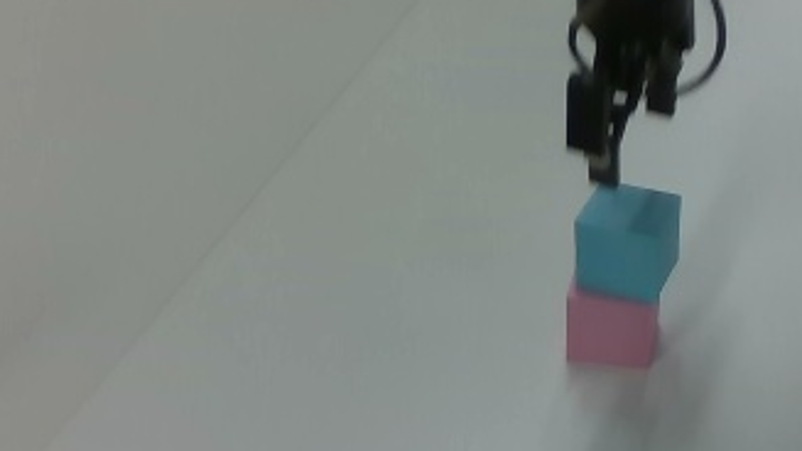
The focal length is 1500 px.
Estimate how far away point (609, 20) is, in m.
0.966
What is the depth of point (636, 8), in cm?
95.4
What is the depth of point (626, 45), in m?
0.984
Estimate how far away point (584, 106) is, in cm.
98.6
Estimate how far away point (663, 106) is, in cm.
109.8
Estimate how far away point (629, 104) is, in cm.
100.3
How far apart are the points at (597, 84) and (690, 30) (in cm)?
13.7
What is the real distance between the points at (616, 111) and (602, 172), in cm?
4.7
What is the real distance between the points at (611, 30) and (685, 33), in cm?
11.6
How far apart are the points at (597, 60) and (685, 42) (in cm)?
11.3
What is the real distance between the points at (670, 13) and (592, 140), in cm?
9.8
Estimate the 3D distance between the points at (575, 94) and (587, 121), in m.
0.020
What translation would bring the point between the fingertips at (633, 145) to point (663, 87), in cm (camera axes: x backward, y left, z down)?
-0.9, -2.3, -4.3
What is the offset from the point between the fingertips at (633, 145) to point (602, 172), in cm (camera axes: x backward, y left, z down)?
4.7, 2.8, 2.3
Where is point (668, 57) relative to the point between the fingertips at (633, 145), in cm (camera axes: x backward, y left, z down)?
3.9, -1.8, -5.8
